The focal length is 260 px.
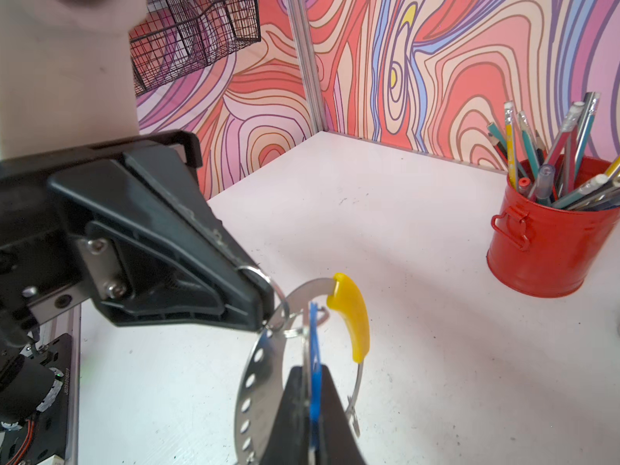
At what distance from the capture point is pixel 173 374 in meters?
0.34

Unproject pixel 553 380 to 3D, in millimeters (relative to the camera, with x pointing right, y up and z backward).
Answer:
(223, -127, -244)

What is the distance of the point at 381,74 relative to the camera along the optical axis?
59.5 centimetres

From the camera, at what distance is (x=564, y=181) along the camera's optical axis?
0.24 m

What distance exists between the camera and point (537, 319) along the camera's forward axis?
28.3 cm

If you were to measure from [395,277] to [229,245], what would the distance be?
31.5 centimetres

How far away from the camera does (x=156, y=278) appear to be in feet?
0.36

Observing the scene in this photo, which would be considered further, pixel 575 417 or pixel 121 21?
pixel 575 417

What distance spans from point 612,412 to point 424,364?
0.14m

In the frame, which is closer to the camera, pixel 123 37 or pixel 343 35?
pixel 123 37

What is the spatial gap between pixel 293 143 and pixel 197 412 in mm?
693

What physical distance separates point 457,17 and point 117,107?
0.55 m

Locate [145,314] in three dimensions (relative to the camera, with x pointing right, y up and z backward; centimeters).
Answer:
(-6.7, -3.1, -10.3)

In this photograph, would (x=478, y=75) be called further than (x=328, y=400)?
Yes

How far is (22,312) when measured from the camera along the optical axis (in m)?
0.10

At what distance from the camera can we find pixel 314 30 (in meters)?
0.68

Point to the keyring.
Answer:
(255, 362)

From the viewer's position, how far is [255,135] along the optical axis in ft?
2.40
